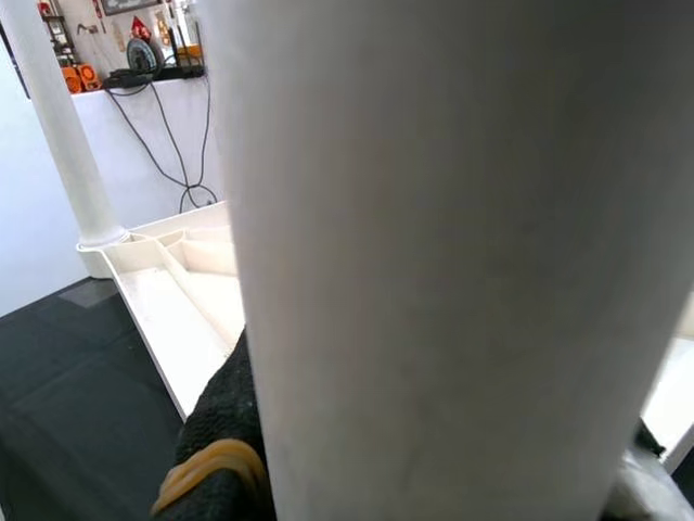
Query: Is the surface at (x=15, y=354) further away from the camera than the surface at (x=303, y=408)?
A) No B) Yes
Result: B)
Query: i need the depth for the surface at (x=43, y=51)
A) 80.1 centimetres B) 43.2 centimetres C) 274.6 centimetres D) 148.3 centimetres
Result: B)
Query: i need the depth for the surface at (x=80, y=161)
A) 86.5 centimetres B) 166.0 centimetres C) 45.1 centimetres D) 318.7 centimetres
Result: C)
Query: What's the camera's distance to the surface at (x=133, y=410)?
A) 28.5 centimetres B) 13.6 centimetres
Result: A)
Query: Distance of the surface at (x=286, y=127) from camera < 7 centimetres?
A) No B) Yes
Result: B)
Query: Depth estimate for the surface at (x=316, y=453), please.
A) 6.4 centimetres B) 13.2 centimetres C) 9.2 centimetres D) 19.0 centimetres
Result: A)
